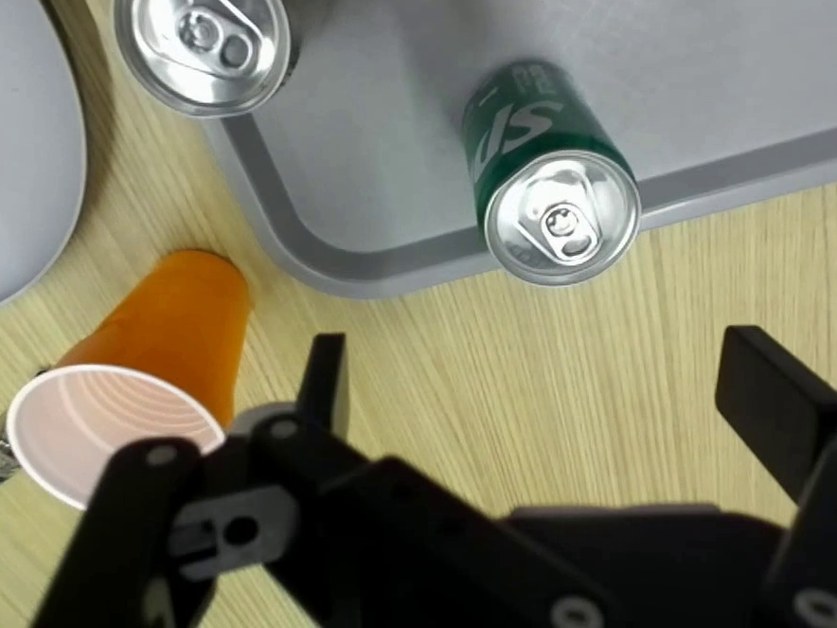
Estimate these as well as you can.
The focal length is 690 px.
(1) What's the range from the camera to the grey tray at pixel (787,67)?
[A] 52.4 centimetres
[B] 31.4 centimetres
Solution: [B] 31.4 centimetres
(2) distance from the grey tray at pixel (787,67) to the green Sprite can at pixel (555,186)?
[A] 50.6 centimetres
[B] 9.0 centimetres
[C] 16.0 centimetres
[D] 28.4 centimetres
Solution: [C] 16.0 centimetres
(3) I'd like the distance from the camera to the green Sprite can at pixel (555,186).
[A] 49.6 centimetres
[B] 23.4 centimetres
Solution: [B] 23.4 centimetres
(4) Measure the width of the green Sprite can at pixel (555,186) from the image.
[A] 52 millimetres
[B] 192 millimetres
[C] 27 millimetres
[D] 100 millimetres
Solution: [A] 52 millimetres
